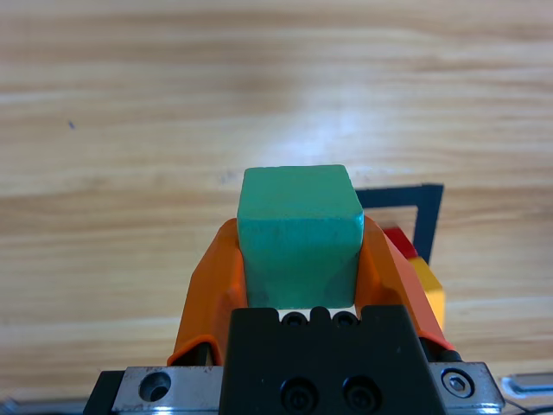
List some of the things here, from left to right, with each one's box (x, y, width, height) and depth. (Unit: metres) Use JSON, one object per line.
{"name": "red block", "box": [383, 227, 35, 32], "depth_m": 0.290}
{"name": "yellow block", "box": [409, 257, 36, 72], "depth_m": 0.231}

